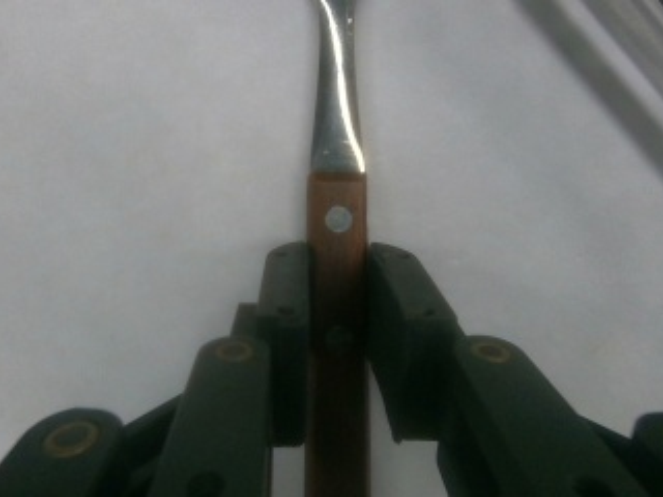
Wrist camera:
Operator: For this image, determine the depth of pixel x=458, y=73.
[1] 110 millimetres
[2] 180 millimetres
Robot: [1] 110 millimetres
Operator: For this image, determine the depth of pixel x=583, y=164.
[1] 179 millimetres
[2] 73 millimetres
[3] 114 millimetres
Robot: [3] 114 millimetres
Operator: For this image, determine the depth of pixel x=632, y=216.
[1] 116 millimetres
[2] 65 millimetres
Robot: [1] 116 millimetres
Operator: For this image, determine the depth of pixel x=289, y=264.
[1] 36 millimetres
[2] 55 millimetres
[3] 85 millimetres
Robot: [3] 85 millimetres
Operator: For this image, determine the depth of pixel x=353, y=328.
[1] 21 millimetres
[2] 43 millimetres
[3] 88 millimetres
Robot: [3] 88 millimetres
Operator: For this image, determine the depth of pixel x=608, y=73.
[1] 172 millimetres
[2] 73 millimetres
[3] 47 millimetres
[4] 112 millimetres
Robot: [4] 112 millimetres
